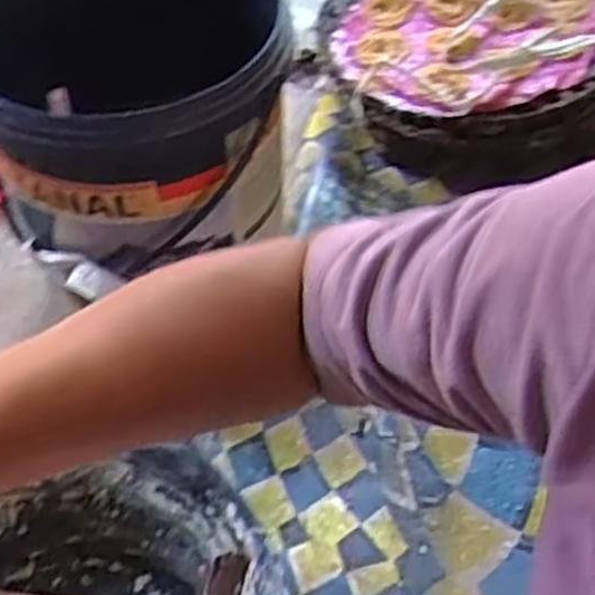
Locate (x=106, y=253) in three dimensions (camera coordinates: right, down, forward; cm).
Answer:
(-17.8, -4.0, 84.3)

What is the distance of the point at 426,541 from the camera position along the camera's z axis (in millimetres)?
861

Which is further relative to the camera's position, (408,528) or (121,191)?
(408,528)

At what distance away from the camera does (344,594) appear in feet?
2.695

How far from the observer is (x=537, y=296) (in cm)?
28.6

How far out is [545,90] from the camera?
112.5 cm

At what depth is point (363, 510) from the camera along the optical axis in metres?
0.884

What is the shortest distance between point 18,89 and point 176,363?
70.6cm

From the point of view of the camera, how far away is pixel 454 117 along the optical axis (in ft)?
3.651

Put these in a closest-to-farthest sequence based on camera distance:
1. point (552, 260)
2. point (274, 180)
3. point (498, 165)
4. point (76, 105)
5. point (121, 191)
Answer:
point (552, 260) → point (121, 191) → point (274, 180) → point (76, 105) → point (498, 165)

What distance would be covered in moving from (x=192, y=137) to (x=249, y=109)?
5.7cm

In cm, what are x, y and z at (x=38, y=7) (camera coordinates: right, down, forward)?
(-25.8, -28.9, 90.7)

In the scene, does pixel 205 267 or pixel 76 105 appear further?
pixel 76 105

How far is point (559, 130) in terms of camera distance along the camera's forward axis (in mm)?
1103

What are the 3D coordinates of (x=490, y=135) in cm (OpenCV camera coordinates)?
(24.0, -20.1, 111.3)

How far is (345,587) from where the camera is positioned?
2.701ft

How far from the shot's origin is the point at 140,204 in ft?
2.607

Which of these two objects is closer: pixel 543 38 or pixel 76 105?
pixel 76 105

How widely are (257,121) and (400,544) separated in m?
0.421

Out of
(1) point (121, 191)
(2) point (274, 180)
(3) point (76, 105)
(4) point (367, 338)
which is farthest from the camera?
(3) point (76, 105)

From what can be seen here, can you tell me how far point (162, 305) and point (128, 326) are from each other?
0.064ft

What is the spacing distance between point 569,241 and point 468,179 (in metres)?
0.886

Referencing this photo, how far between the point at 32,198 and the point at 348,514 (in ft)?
1.393
